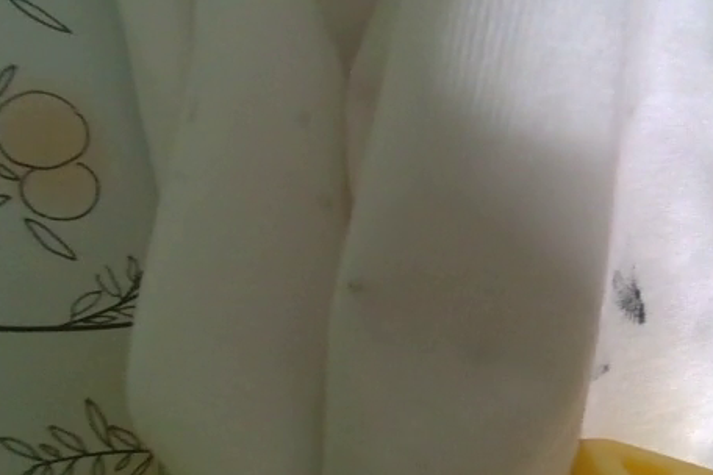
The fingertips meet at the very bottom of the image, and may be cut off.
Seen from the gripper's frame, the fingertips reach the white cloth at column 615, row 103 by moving 1 in right, 2 in up and 0 in forward.
